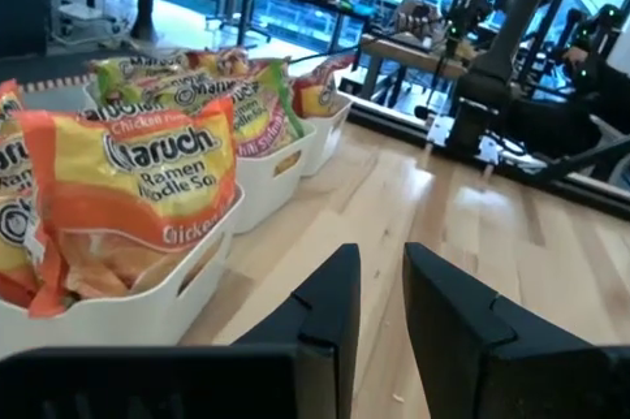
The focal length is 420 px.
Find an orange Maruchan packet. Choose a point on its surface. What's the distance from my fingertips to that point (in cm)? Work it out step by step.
Where the fingertips would meet: pixel (380, 262), depth ~ 11.0 cm
Orange Maruchan packet: pixel (136, 193), depth ~ 20.5 cm
Forward = object depth - fingertip depth = 20.5 - 11.0 = 9.5 cm
Right of the fingertips ~ -11.1 cm
Down from the fingertips ~ -1.7 cm
Distance = sqrt(forward**2 + right**2 + down**2) = sqrt(9.5**2 + (-11.1)**2 + (-1.7)**2) = 14.7 cm
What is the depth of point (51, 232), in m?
0.188
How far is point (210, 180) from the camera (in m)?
0.251
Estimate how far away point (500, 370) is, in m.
0.054
